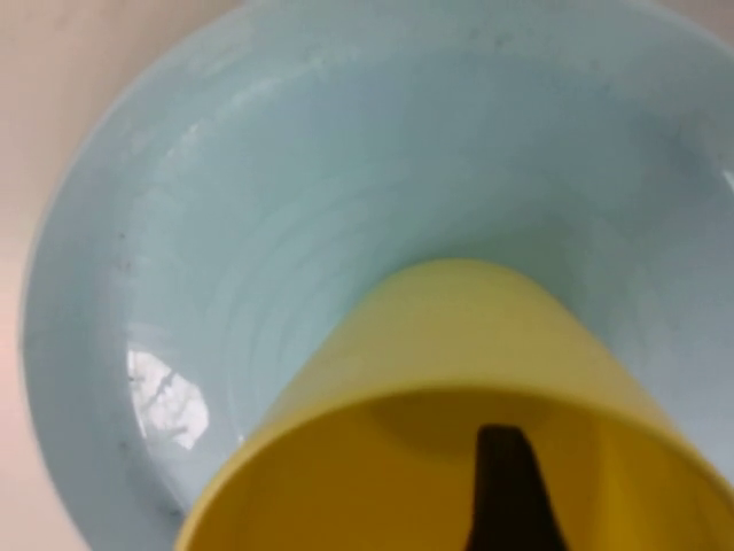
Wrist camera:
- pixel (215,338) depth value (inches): 7.2
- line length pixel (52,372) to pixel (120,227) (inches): 1.9
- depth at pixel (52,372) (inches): 7.6
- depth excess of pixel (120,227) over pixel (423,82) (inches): 1.0
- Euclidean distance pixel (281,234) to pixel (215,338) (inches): 1.4
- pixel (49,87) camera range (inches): 6.7
